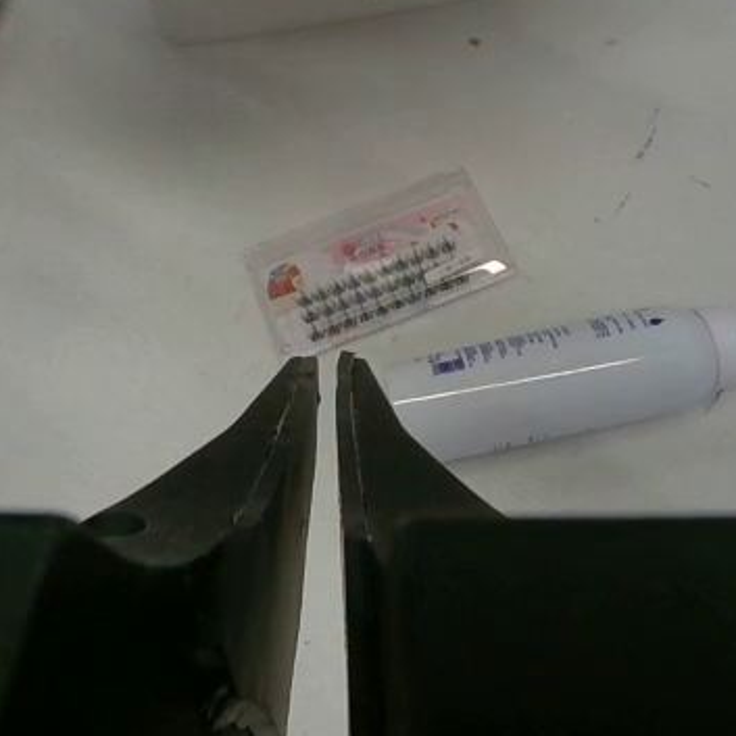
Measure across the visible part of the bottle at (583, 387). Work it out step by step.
Real size ≈ 4.1 cm
Edges: (570, 325), (592, 427)
Size in the image = √((592 − 570)² + (427 − 325)²) = 104 px
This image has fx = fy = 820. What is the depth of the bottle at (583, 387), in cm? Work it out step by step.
Depth = focal length × real size ÷ size in the image = 820 × 4.1 ÷ 104 = 32.3 cm
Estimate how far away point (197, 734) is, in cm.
5.7
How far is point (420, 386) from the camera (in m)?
0.323
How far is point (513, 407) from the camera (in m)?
0.319
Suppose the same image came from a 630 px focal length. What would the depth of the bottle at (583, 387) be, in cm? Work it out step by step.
Depth = focal length × real size ÷ size in the image = 630 × 4.1 ÷ 104 = 24.8 cm
